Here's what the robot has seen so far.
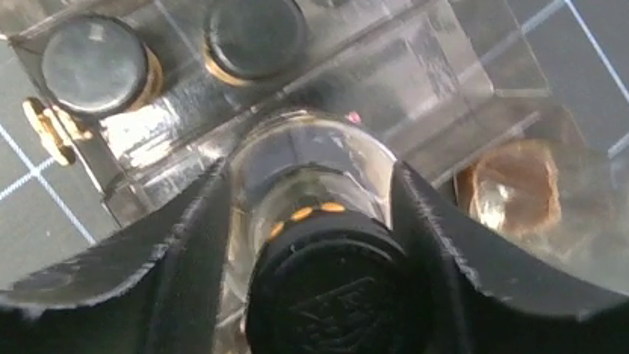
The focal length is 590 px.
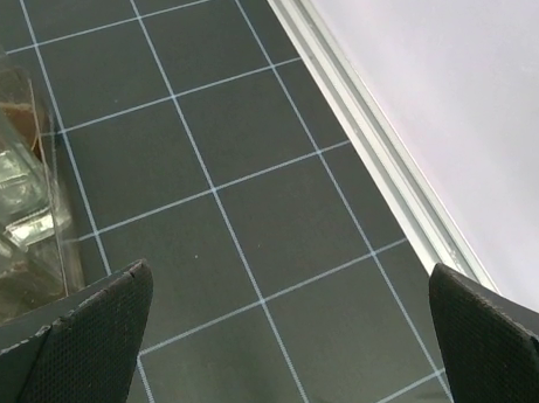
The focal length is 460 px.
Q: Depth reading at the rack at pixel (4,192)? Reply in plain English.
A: Seen from the camera, the rack at pixel (4,192) lies at a depth of 13.5 in.
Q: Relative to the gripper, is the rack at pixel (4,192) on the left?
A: yes
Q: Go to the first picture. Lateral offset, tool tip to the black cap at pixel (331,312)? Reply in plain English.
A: The left/right gap between the gripper fingers and the black cap at pixel (331,312) measures 0.2 in right.
